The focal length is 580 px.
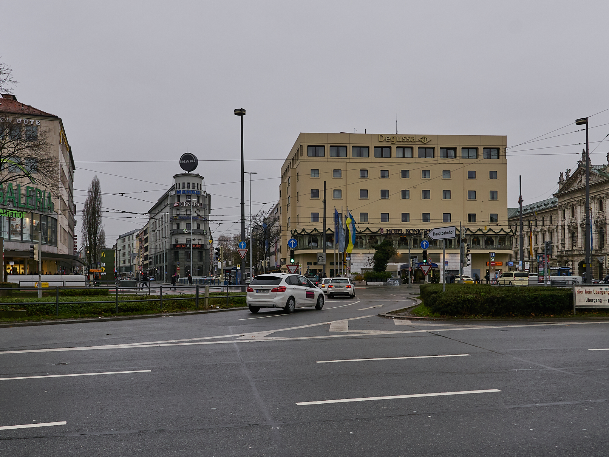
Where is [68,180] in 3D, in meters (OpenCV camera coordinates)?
(-32.38, -6.55, 79.59)

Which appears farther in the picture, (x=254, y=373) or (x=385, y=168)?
(x=385, y=168)

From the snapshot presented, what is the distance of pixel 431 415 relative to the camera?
236 inches

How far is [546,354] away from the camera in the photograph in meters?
10.2

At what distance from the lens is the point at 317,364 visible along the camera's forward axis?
918cm

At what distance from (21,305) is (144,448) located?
51.9 ft

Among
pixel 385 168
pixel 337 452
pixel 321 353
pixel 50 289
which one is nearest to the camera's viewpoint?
pixel 337 452

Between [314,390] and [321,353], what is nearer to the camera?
[314,390]

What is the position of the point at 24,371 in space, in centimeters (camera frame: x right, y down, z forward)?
(-421, 215, 872)

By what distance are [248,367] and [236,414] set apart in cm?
303

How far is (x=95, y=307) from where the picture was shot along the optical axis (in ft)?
65.0

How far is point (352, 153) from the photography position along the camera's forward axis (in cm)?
7988

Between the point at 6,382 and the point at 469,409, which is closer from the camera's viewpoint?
the point at 469,409

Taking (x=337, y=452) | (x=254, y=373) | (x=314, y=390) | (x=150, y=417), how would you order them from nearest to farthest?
(x=337, y=452)
(x=150, y=417)
(x=314, y=390)
(x=254, y=373)

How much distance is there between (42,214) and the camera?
56661mm

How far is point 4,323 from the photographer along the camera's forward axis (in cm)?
1656

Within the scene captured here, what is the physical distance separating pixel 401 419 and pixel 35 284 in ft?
116

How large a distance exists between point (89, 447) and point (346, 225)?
1818 inches

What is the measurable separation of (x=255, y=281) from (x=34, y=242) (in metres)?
40.6

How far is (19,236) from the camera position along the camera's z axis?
5367 centimetres

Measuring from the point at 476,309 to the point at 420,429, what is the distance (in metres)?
13.2

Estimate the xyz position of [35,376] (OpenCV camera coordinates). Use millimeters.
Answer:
(-3844, 2118, 8284)

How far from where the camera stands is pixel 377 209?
3129 inches
